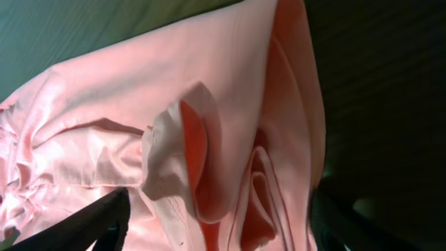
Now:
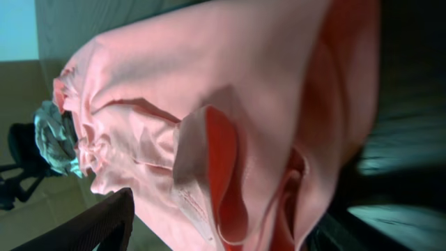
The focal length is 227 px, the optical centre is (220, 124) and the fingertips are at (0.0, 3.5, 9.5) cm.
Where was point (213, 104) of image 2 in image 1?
[185, 100]
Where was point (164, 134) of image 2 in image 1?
[128, 147]
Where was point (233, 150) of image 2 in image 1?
[205, 141]
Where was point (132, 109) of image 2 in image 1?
[90, 128]
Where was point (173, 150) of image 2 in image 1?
[140, 160]
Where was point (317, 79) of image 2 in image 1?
[274, 64]
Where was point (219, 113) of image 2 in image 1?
[190, 108]
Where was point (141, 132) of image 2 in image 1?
[100, 153]
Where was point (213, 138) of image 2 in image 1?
[187, 125]
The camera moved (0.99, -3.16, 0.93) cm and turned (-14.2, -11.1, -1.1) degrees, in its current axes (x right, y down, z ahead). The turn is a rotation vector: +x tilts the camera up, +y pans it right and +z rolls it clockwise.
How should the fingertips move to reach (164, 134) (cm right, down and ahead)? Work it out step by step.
Match in image 1: (128, 147)
Lens distortion: small
Without the rotation = (128, 147) rotated by (14.2, 11.1, 1.1) degrees = (176, 89)
Shift in y = 89 - 134 = -45 px
Pixels from centre = 89 - 124 = -35 px
Depth = (focal length · move down - pixels from centre · move ahead) / shift = (227 · (-3.16) - (-35) · 0.93) / (-45) = (-717.32 - (-32.55)) / (-45) = -684.77 / (-45) = 15.2 cm
Right of the camera = (x - centre x) · depth / focal length = (164 - 220) · 15.2 / 227 = -3.7 cm
Down from the camera = (y - centre y) · depth / focal length = (134 - 124) · 15.2 / 227 = 0.7 cm
Offset = (right, down, depth) - fingertips = (-3.7, 0.7, 15.2) - (0.0, 3.5, 9.5) = (-3.7, -2.8, 5.7) cm
Between the fingers? no
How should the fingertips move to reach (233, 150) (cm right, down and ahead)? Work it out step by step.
Match in image 1: (205, 141)
Lens distortion: small
Without the rotation = (205, 141) rotated by (14.2, 11.1, 1.1) degrees = (250, 84)
Shift in y = 84 - 150 = -66 px
Pixels from centre = 84 - 124 = -40 px
Depth = (focal length · move down - pixels from centre · move ahead) / shift = (227 · (-3.16) - (-40) · 0.93) / (-66) = (-717.32 - (-37.2)) / (-66) = -680.12 / (-66) = 10.3 cm
Right of the camera = (x - centre x) · depth / focal length = (233 - 220) · 10.3 / 227 = 0.6 cm
Down from the camera = (y - centre y) · depth / focal length = (150 - 124) · 10.3 / 227 = 1.2 cm
Offset = (right, down, depth) - fingertips = (0.6, 1.2, 10.3) - (0.0, 3.5, 9.5) = (0.6, -2.3, 0.8) cm
Between the fingers? no
